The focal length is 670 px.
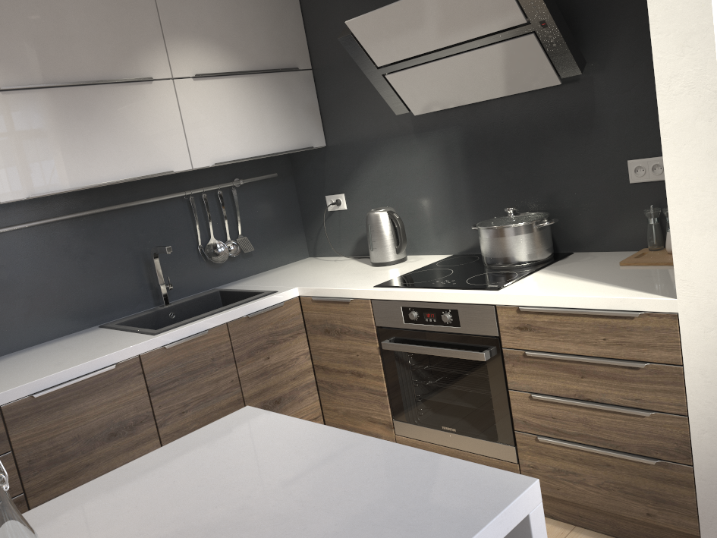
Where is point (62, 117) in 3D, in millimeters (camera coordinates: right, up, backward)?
(-1146, 585, -2589)

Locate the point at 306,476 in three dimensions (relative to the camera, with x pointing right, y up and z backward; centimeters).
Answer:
(-10, -38, -123)

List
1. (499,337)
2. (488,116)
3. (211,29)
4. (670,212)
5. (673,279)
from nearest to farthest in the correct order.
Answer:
(670,212) < (673,279) < (499,337) < (488,116) < (211,29)

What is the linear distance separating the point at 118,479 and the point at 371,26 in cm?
198

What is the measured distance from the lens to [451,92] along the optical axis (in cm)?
278

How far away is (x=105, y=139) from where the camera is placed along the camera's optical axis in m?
2.71

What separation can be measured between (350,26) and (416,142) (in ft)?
2.11

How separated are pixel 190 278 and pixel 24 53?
50.0 inches

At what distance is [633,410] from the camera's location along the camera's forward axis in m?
2.04

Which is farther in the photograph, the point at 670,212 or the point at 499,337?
the point at 499,337

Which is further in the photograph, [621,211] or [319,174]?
[319,174]

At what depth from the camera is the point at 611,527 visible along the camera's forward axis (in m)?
2.25

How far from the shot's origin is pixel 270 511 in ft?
3.69

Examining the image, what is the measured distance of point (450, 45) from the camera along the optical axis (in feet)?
8.44

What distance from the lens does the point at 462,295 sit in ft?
7.87

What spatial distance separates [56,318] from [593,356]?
7.15 feet

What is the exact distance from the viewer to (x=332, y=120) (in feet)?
11.4

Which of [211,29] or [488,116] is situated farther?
[211,29]

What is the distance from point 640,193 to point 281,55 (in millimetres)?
1836

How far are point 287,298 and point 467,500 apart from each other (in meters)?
2.03

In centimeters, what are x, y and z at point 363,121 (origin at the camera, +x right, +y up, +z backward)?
(3, 73, -332)

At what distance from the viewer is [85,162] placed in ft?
8.70

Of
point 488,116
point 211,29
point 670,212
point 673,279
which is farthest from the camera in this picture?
point 211,29
